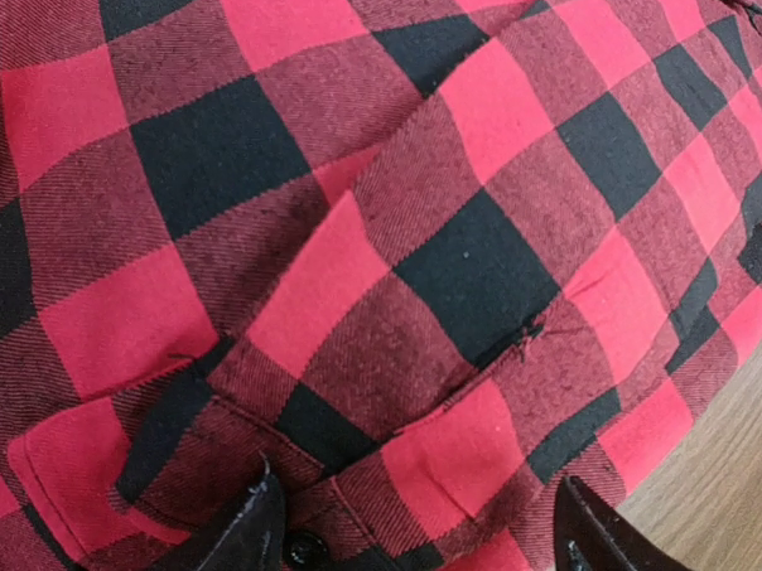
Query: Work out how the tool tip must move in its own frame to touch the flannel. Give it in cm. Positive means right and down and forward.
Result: [0.3, -5.1, 4.3]
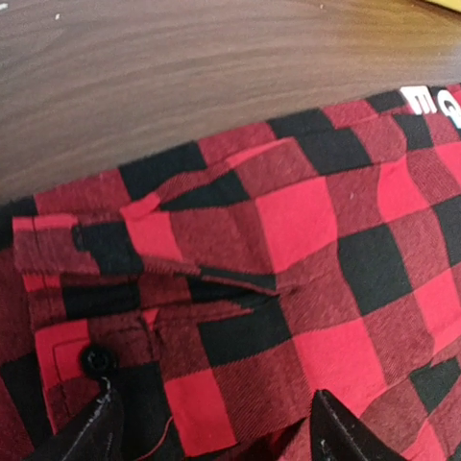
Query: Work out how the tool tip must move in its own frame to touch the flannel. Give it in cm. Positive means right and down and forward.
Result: [1.7, -2.3, 5.2]
